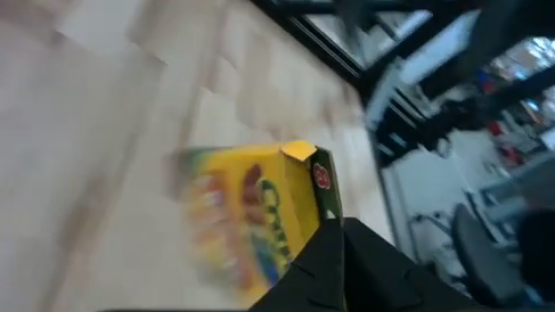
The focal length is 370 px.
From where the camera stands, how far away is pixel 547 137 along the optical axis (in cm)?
281.1

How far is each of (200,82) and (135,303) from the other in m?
0.24

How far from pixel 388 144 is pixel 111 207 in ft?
2.27

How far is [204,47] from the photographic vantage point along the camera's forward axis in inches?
17.86

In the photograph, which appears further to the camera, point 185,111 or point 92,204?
point 185,111

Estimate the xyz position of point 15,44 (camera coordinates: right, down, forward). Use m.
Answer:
(-0.189, -0.080, 0.285)

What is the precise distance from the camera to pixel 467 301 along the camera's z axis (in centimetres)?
5.9

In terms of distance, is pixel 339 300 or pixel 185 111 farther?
pixel 185 111

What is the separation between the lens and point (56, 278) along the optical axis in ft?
0.71

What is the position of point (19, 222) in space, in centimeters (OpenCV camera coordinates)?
(-14.7, 3.8, 22.1)

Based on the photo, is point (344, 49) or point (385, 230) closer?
point (385, 230)

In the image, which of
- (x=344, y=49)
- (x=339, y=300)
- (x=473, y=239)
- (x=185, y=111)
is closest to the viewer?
(x=339, y=300)

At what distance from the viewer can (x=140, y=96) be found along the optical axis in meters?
0.34

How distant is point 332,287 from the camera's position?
64mm

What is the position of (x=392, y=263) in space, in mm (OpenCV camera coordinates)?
(24, 22, 73)

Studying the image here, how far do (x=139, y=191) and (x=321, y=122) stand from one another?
33.5cm

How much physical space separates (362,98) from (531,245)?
710mm

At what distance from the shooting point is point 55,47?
0.31 metres

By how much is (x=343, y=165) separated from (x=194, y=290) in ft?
1.04

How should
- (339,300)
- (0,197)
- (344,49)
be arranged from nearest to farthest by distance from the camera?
(339,300) < (0,197) < (344,49)

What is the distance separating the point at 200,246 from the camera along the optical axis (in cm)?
29.2

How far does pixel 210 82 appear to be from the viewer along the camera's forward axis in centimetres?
42.1

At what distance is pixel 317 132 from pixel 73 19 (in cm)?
31.5
